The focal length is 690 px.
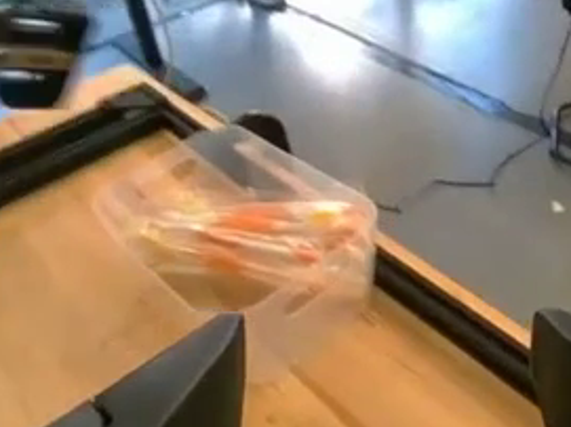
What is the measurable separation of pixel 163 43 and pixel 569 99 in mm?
1753

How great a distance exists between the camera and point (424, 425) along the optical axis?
1.380ft

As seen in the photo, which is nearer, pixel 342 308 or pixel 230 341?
pixel 230 341

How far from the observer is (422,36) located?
2.717 metres

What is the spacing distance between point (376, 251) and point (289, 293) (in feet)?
0.385

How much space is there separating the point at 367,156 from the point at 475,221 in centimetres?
45.3

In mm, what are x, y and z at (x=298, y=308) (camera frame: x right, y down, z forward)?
(9, 62, 446)

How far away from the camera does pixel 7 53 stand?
30.5 cm

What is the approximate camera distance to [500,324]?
0.455 m

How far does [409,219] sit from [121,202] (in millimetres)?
1411

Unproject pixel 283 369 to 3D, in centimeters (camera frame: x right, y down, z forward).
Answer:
(0.0, 10.7, 47.0)

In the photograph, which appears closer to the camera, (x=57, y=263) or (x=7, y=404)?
(x=7, y=404)

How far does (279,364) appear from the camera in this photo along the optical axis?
46.5 centimetres

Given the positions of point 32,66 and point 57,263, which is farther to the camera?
point 57,263

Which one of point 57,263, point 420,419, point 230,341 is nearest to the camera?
point 230,341

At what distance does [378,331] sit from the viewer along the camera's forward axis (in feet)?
1.595

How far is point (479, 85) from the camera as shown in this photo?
92.70 inches

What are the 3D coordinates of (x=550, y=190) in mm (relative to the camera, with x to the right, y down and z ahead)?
(744, -65, 1854)

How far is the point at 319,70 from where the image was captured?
2.629m

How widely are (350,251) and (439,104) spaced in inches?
76.56

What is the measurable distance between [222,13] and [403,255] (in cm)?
286.6

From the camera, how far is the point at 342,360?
47.2 centimetres

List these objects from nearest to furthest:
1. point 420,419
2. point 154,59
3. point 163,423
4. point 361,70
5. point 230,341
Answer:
1. point 163,423
2. point 230,341
3. point 420,419
4. point 361,70
5. point 154,59
